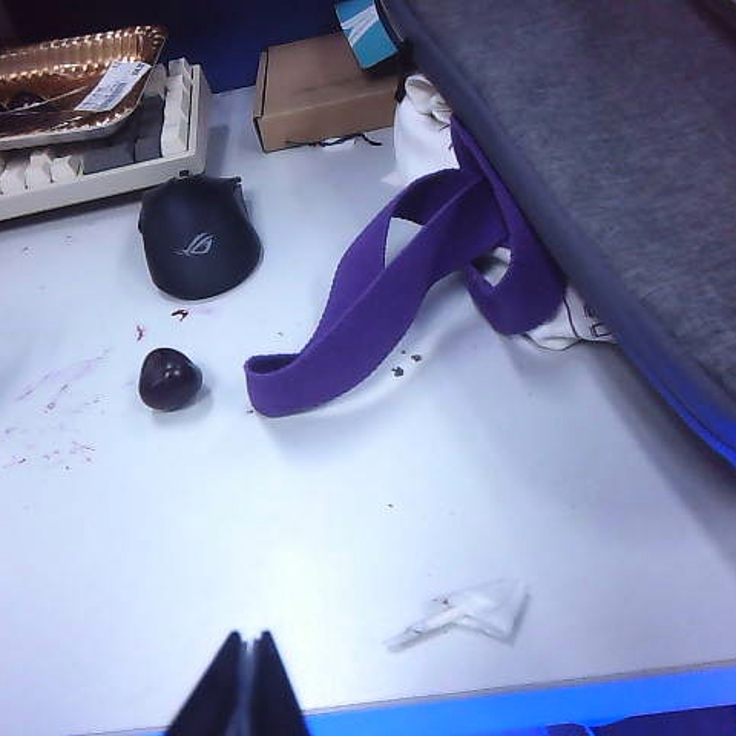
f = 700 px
Query: What gripper opening do I need for the cherry?
Result: 2.9 centimetres
Query: how wide is the black mouse, more than 10 centimetres?
Result: no
Query: How far back from the lens is the purple strap?
Result: 29.5 centimetres
Query: How far apart, point to point, are the cherry near (169, 379) and the black mouse near (200, 233)?
Result: 11.8 centimetres
Query: The black mouse or the cherry, farther from camera?
Result: the black mouse
